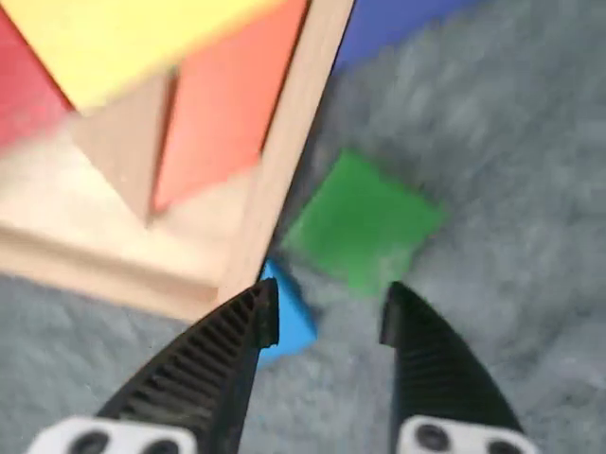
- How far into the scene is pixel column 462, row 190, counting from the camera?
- 14.1 cm
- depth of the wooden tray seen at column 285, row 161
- 12.9 cm
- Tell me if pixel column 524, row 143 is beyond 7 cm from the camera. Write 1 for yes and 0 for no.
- 1
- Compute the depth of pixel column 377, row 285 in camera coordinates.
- 15.7 cm
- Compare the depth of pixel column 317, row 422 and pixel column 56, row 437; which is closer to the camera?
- pixel column 56, row 437
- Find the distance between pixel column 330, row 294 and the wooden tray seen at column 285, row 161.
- 5.8 cm
